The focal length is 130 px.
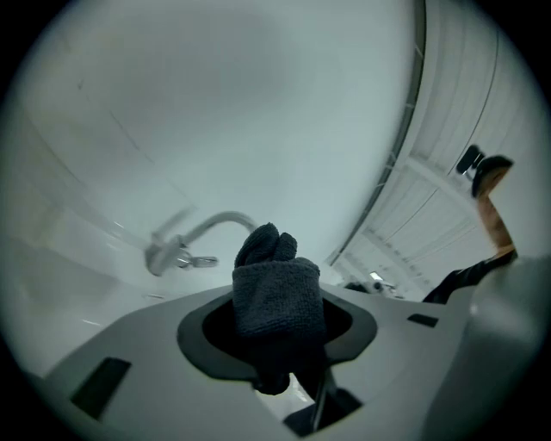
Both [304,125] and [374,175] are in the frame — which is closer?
[304,125]

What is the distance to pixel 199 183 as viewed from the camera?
260mm

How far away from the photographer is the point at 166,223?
25.7cm

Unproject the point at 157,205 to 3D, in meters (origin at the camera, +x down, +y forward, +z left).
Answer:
(-0.030, 0.223, 0.251)

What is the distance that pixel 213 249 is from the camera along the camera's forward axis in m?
0.40

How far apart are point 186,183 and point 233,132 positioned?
14.8 centimetres

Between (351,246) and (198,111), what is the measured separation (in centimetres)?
394.2

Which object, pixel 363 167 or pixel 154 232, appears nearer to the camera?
pixel 154 232

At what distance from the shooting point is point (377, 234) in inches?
90.88

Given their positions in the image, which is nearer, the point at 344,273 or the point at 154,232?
the point at 154,232

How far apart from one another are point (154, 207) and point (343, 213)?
4.537ft

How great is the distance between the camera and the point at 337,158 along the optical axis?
54.6cm

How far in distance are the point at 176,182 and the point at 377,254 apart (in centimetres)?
362.7

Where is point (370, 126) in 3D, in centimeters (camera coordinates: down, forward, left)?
(-54.0, 55.4, -55.4)

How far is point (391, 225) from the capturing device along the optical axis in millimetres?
1906

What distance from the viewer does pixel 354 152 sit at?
62.1 centimetres

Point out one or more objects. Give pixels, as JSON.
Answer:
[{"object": "folded dark blue-grey microfibre cloth", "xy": [276, 288]}]

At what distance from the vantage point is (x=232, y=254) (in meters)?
0.48
